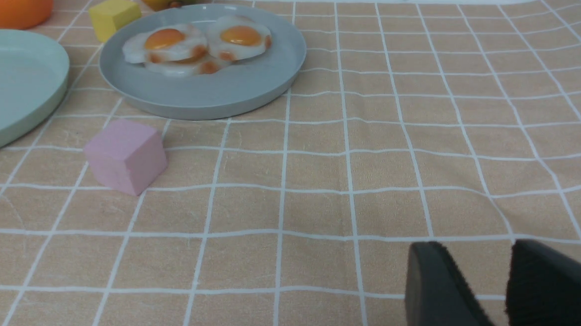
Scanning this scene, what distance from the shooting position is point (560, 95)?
39.7cm

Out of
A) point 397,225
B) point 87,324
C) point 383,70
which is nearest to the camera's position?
point 87,324

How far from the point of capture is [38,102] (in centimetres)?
38.5

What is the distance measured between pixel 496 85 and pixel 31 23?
0.473m

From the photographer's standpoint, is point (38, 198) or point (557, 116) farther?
point (557, 116)

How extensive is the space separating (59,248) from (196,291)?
0.093 metres

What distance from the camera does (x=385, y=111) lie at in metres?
0.382

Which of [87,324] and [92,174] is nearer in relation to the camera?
[87,324]

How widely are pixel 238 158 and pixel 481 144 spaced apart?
0.619ft

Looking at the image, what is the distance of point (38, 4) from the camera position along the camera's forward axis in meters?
0.478

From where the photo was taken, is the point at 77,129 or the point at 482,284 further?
the point at 77,129

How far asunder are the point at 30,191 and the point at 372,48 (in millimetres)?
331

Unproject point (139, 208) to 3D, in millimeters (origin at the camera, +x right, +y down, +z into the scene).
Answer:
(-101, 30, 304)

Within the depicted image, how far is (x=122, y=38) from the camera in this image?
442 mm

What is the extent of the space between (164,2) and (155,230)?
0.290 meters

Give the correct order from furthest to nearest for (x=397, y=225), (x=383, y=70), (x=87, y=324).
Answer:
(x=383, y=70), (x=397, y=225), (x=87, y=324)

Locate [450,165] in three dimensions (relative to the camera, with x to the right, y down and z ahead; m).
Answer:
(0.118, 0.002, 0.332)

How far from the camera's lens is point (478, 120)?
0.372m

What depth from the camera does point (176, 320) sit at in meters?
0.245

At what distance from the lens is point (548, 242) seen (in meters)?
0.280

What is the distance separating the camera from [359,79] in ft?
1.373

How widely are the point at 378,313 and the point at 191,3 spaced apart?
1.298 ft

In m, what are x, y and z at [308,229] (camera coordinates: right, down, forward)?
(0.012, 0.043, 0.289)
